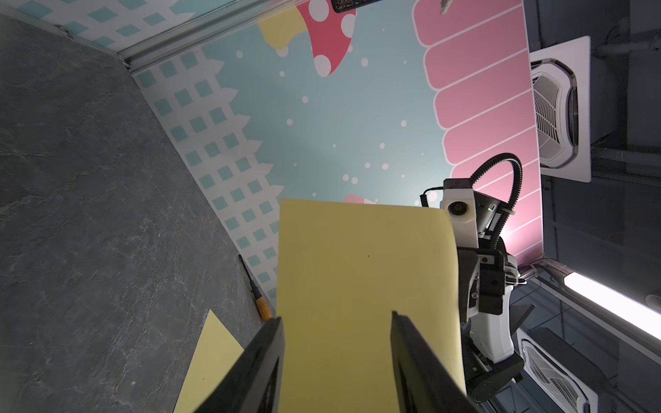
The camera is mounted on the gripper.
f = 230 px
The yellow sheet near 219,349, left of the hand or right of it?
left
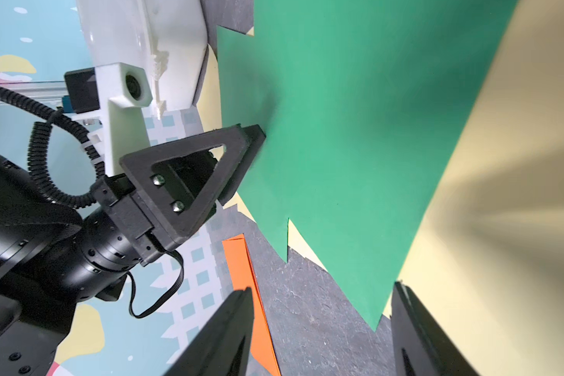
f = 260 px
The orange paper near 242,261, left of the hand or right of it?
left
